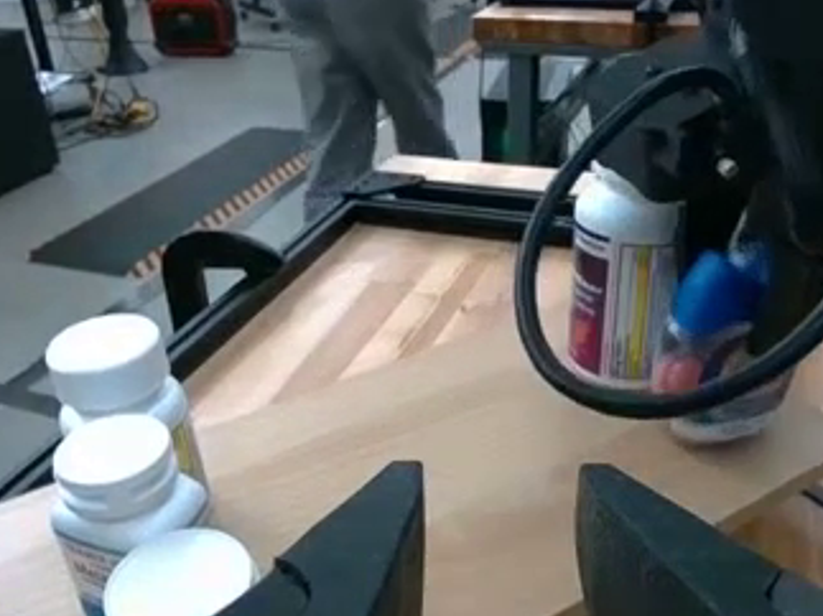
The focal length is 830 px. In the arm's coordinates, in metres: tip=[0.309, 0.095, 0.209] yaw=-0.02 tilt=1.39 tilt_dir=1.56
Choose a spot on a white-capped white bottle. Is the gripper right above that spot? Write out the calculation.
White-capped white bottle: at (131, 497)
Spot straight below the gripper: below the picture
Error right in the picture ≈ -0.120 m
Error up in the picture ≈ 0.130 m
Picture right, in the arm's axes = (cos(yaw), sin(yaw)) = (cos(-0.02), sin(-0.02)) = (1.000, -0.020)
Picture up, in the arm's axes = (-sin(yaw), cos(yaw)) = (0.020, 1.000)
Move = error right × picture right + error up × picture up = -0.120 × (1.000, -0.020) + 0.130 × (0.020, 1.000) = (-0.117, 0.132) m
Target = tip + move = (0.309, 0.095) + (-0.117, 0.132) = (0.192, 0.227) m
Length of the move = √((-0.117)² + 0.132²) = 0.176 m
Lined up (within 0.02 m)? 0.176 ≥ 0.02, so no
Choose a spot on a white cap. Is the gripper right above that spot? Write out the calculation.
White cap: at (187, 571)
Spot straight below the gripper: below the picture
Error right in the picture ≈ -0.096 m
Error up in the picture ≈ 0.106 m
Picture right, in the arm's axes = (cos(yaw), sin(yaw)) = (cos(-0.02), sin(-0.02)) = (1.000, -0.020)
Picture up, in the arm's axes = (-sin(yaw), cos(yaw)) = (0.020, 1.000)
Move = error right × picture right + error up × picture up = -0.096 × (1.000, -0.020) + 0.106 × (0.020, 1.000) = (-0.094, 0.108) m
Target = tip + move = (0.309, 0.095) + (-0.094, 0.108) = (0.215, 0.203) m
Length of the move = √((-0.094)² + 0.108²) = 0.143 m
Lined up (within 0.02 m)? 0.143 ≥ 0.02, so no
